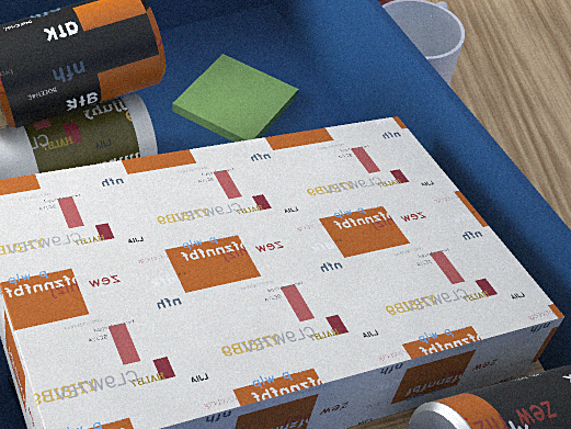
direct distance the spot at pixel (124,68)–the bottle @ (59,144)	3.1 inches
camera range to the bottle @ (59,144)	27.0 inches
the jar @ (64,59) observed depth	25.6 inches
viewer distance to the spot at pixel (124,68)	26.4 inches
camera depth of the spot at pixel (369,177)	25.1 inches
